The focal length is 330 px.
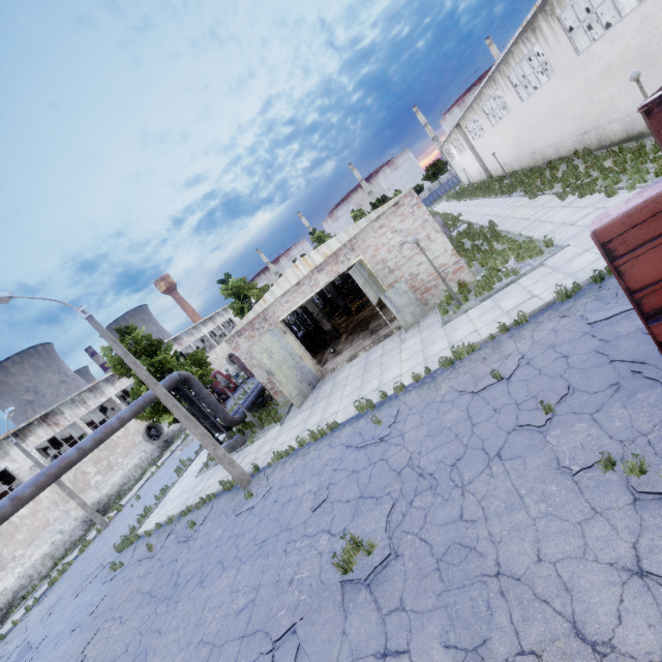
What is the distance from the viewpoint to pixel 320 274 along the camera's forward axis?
1647cm

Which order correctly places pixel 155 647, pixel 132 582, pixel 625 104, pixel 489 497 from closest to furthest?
pixel 489 497, pixel 155 647, pixel 132 582, pixel 625 104

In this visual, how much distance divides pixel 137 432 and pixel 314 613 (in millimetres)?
34533

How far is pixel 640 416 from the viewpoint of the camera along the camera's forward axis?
16.6 ft

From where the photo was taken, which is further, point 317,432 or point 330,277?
point 330,277

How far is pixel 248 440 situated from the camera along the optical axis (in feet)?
56.0

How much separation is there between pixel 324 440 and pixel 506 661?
833 centimetres

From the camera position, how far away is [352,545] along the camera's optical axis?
6609 millimetres

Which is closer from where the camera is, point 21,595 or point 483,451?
point 483,451

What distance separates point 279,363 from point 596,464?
13.5 metres

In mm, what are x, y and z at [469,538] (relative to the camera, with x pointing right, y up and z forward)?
(2208, -3316, 5293)

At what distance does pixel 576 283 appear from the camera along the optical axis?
880cm

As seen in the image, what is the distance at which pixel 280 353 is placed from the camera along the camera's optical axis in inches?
667

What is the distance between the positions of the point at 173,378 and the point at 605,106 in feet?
84.5

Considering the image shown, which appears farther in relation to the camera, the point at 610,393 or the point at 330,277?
the point at 330,277

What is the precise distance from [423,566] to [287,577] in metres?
3.52

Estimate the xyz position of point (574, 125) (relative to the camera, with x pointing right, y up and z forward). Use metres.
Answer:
(14.58, 12.29, 19.81)

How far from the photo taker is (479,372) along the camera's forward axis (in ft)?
29.0

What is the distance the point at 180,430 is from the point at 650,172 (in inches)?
1669

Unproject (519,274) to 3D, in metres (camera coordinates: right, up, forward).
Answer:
(6.84, 2.04, 12.00)

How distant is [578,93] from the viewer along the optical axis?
58.2 ft

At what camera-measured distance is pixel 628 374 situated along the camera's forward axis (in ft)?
18.8

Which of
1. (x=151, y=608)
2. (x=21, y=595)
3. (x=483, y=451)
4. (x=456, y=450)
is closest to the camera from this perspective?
(x=483, y=451)
